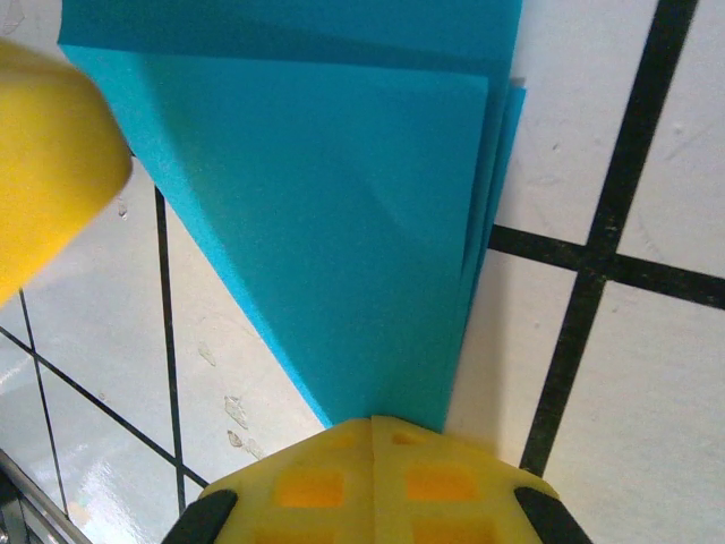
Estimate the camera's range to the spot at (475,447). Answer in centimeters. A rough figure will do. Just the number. 8
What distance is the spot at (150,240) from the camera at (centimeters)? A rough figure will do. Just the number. 12
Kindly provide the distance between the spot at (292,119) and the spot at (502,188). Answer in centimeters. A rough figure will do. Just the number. 4
